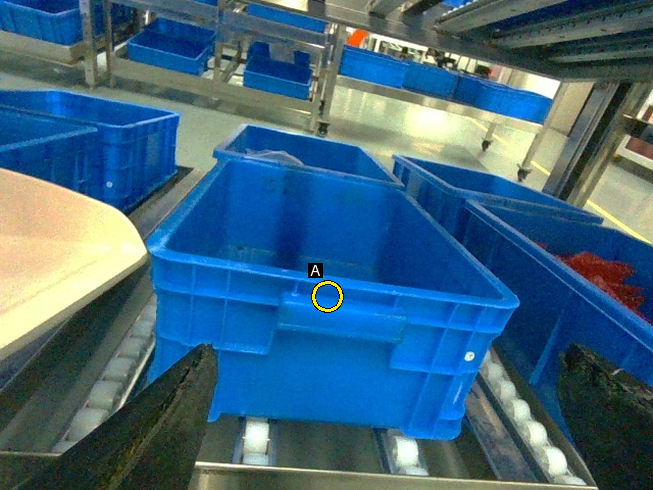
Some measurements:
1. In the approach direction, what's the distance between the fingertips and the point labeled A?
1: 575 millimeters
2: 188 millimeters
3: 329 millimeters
2
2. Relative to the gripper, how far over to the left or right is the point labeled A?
20 millimeters to the left
